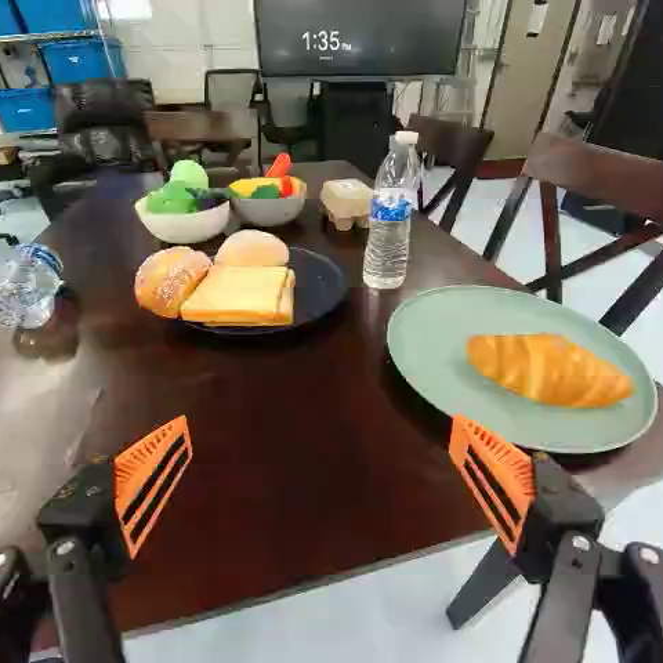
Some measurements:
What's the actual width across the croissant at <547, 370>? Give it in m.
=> About 0.068 m
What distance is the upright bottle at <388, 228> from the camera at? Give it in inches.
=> About 16.6 in
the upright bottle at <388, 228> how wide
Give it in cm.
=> About 5.2 cm
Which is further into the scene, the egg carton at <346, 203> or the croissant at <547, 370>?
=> The egg carton
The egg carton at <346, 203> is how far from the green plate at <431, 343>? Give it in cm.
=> About 37.2 cm
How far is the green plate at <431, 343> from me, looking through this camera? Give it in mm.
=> About 370 mm
